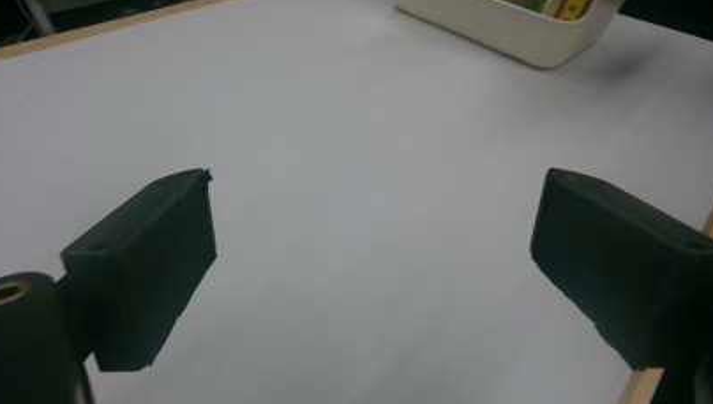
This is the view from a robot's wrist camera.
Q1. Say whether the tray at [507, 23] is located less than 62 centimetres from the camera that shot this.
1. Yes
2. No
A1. 1

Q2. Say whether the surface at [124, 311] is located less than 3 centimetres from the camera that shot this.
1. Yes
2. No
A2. 2

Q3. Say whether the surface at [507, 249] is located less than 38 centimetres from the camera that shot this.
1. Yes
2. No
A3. 1

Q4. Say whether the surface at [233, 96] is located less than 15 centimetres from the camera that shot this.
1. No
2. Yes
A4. 1

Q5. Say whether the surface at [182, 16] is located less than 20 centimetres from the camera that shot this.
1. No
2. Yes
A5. 1

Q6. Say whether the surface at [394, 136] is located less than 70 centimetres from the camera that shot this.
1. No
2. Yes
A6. 2

